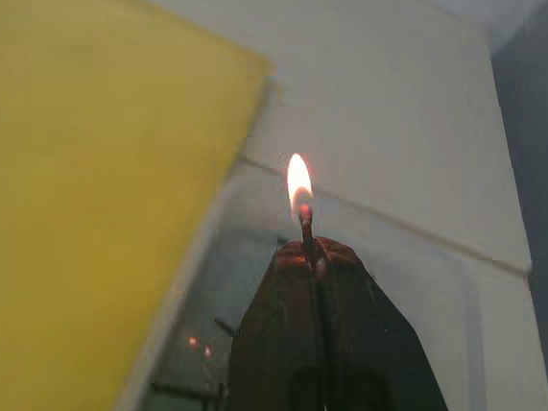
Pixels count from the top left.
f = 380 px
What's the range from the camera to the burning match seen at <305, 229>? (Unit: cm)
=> 9.8
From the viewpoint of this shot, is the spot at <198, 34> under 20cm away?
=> No
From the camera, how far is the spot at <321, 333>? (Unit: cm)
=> 6.5
